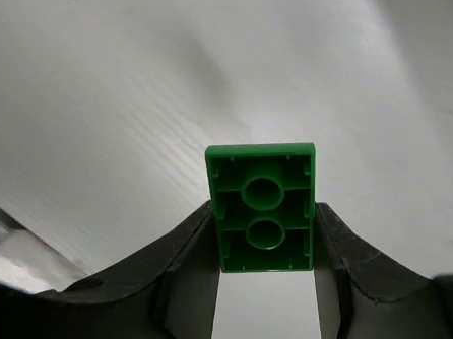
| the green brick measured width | 3.2 cm |
